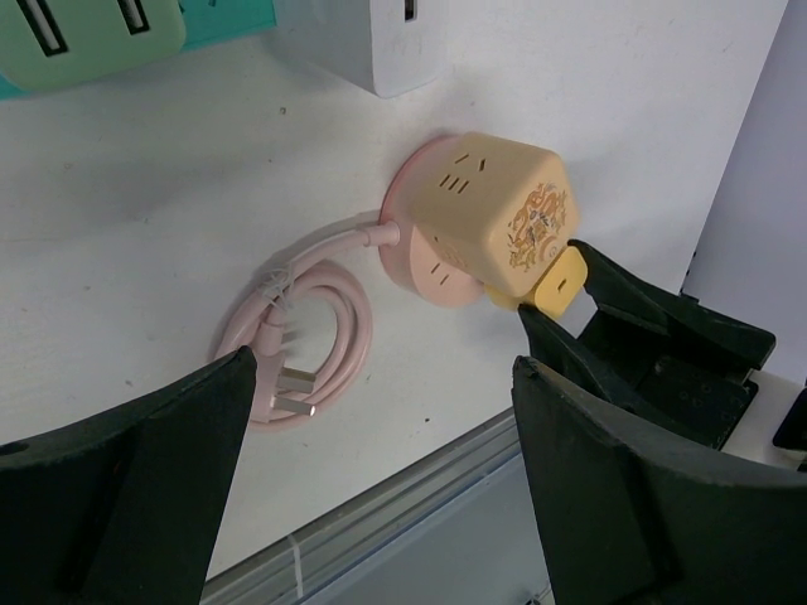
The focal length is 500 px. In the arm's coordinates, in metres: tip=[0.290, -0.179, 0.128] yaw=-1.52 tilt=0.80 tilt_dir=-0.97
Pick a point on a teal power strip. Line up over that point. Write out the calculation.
Teal power strip: at (214, 22)
Going straight down, the gripper lands at: (221, 250)
Error right in the picture ≈ -0.001 m
Error up in the picture ≈ 0.092 m
Picture right, in the arm's axes = (cos(yaw), sin(yaw)) = (cos(-1.52), sin(-1.52)) = (0.051, -0.999)
Picture up, in the arm's axes = (-sin(yaw), cos(yaw)) = (0.999, 0.051)
Move = error right × picture right + error up × picture up = -0.001 × (0.051, -0.999) + 0.092 × (0.999, 0.051) = (0.092, 0.006) m
Target = tip + move = (0.290, -0.179) + (0.092, 0.006) = (0.382, -0.173) m
Distance to move = √(0.092² + 0.006²) = 0.092 m
Lined up already (within 0.02 m)? 0.092 ≥ 0.02, so no
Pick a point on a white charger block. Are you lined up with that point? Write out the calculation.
White charger block: at (385, 44)
Going straight down, the gripper lands at: (221, 250)
Error right in the picture ≈ 0.027 m
Error up in the picture ≈ 0.086 m
Picture right, in the arm's axes = (cos(yaw), sin(yaw)) = (cos(-1.52), sin(-1.52)) = (0.051, -0.999)
Picture up, in the arm's axes = (-sin(yaw), cos(yaw)) = (0.999, 0.051)
Move = error right × picture right + error up × picture up = 0.027 × (0.051, -0.999) + 0.086 × (0.999, 0.051) = (0.087, -0.023) m
Target = tip + move = (0.290, -0.179) + (0.087, -0.023) = (0.377, -0.202) m
Distance to move = √(0.087² + (-0.023)²) = 0.090 m
Lined up (within 0.02 m)? 0.090 ≥ 0.02, so no
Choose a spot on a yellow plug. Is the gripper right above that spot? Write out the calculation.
Yellow plug: at (561, 282)
Going straight down, the gripper lands at: (221, 250)
Error right in the picture ≈ 0.155 m
Error up in the picture ≈ -0.033 m
Picture right, in the arm's axes = (cos(yaw), sin(yaw)) = (cos(-1.52), sin(-1.52)) = (0.051, -0.999)
Picture up, in the arm's axes = (-sin(yaw), cos(yaw)) = (0.999, 0.051)
Move = error right × picture right + error up × picture up = 0.155 × (0.051, -0.999) + (-0.033) × (0.999, 0.051) = (-0.025, -0.157) m
Target = tip + move = (0.290, -0.179) + (-0.025, -0.157) = (0.265, -0.336) m
Distance to move = √((-0.025)² + (-0.157)²) = 0.159 m
Lined up (within 0.02 m)? 0.159 ≥ 0.02, so no
